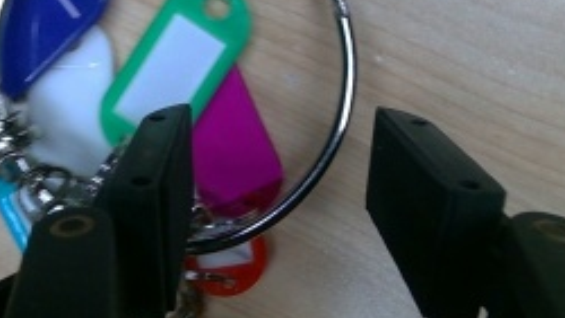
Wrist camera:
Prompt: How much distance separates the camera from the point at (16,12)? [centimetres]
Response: Approximately 11.2 cm

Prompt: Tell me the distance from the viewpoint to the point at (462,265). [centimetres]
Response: Approximately 7.8 cm

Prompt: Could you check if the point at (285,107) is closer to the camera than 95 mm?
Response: No

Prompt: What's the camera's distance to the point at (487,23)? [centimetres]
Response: Approximately 12.2 cm

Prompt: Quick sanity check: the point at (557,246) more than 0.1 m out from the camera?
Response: No

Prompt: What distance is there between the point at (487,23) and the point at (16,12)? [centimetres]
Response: Approximately 11.5 cm

